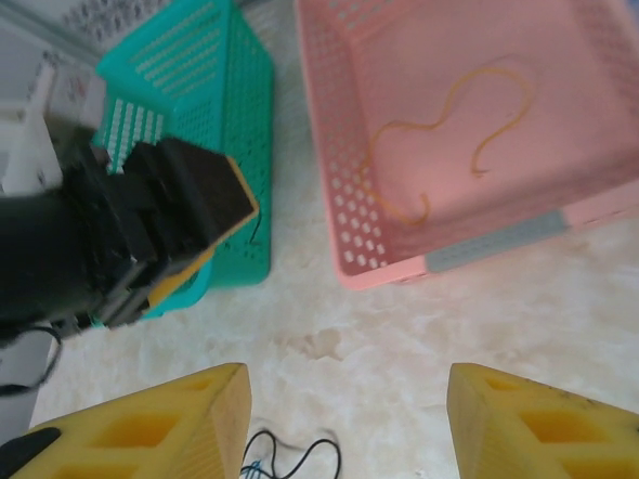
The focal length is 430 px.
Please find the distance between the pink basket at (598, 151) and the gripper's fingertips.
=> 0.276 m.
